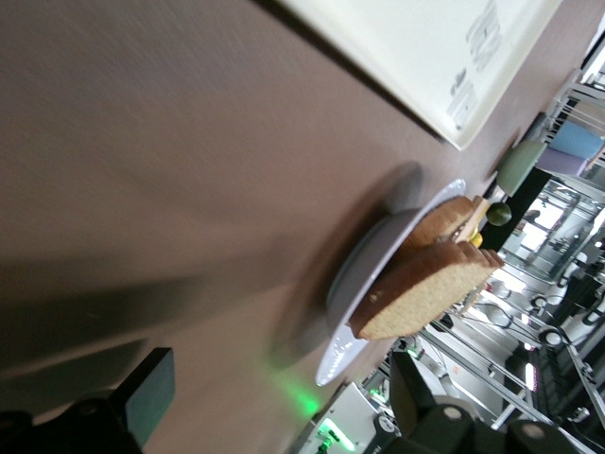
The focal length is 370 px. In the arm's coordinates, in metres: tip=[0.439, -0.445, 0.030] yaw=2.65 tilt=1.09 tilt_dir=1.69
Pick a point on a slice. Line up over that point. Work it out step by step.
Slice: at (408, 295)
Where the gripper would land: (223, 316)
Gap right in the picture ≈ 0.108 m
Gap up in the picture ≈ -0.064 m, ignoring height (the point only appears above the landing spot because of the viewpoint)
Picture right, in the arm's axes = (cos(yaw), sin(yaw)) = (cos(2.65), sin(2.65)) = (-0.882, 0.472)
Picture up, in the arm's axes = (-sin(yaw), cos(yaw)) = (-0.472, -0.882)
Move = gap right × picture right + gap up × picture up = 0.108 × (-0.882, 0.472) + (-0.064) × (-0.472, -0.882) = (-0.065, 0.107) m
Goal = tip + move = (0.439, -0.445) + (-0.065, 0.107) = (0.374, -0.338) m
Length of the move = √((-0.065)² + 0.107²) = 0.125 m
Lined up to begin with (within 0.02 m)? 0.125 ≥ 0.02, so no
